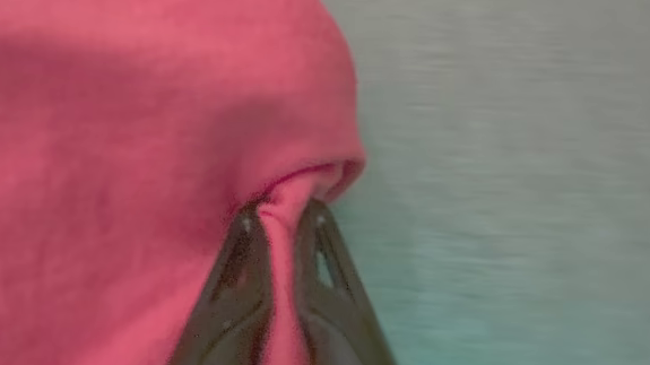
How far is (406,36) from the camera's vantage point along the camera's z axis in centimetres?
15.8

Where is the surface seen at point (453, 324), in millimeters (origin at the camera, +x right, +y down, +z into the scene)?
(26, 29, 117)

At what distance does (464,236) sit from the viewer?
126mm

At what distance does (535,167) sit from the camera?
0.14 m

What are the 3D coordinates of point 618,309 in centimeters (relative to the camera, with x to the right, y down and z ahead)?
(6.1, 2.7, 12.2)

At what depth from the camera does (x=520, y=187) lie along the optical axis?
0.436 ft

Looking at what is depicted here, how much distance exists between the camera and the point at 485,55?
0.15m

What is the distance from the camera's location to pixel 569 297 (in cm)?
12.3

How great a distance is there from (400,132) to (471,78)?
27mm

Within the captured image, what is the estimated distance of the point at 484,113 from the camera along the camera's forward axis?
0.14 meters

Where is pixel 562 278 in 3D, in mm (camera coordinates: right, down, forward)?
(51, 21, 124)

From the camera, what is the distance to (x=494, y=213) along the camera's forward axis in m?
0.13

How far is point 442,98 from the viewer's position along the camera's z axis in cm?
14.6
